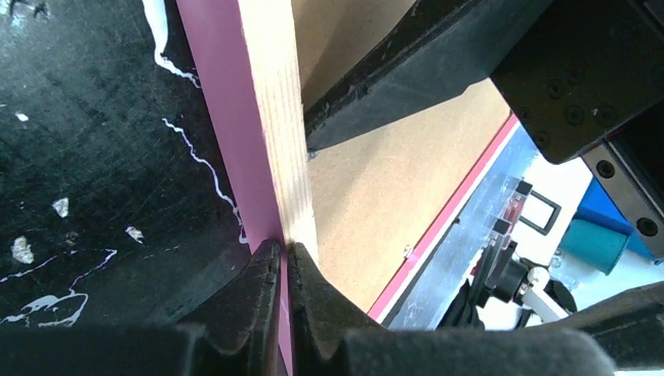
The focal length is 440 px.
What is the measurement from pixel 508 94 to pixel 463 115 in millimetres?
148

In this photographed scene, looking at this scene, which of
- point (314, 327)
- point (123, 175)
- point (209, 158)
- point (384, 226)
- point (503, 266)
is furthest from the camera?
point (503, 266)

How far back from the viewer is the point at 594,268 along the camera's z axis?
2627mm

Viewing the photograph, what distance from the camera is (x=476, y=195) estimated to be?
539 millimetres

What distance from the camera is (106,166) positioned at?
0.10m

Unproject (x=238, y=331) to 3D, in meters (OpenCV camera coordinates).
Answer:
(-0.016, 0.024, 0.073)

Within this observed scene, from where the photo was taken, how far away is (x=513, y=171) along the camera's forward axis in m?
0.78

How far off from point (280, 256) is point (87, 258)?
5.6cm

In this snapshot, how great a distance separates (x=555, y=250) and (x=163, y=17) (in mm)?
2942

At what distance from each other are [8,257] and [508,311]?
135.0 centimetres

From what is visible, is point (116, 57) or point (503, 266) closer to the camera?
point (116, 57)

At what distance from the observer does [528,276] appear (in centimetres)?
119.1

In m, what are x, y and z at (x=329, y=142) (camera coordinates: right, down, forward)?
(-0.001, -0.014, 0.139)

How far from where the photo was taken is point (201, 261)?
0.14m

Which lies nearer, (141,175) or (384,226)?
(141,175)

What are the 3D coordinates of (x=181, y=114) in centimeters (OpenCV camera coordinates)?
(-3.8, -1.9, 10.8)

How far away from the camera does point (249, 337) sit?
0.226ft

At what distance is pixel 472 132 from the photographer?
0.34m

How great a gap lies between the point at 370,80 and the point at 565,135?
68 mm

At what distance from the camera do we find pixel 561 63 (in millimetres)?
137

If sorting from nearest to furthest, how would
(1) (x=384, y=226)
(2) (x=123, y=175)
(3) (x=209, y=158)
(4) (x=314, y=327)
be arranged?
(4) (x=314, y=327), (2) (x=123, y=175), (3) (x=209, y=158), (1) (x=384, y=226)

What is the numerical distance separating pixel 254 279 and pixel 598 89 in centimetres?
10.8

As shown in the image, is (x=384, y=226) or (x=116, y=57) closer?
(x=116, y=57)
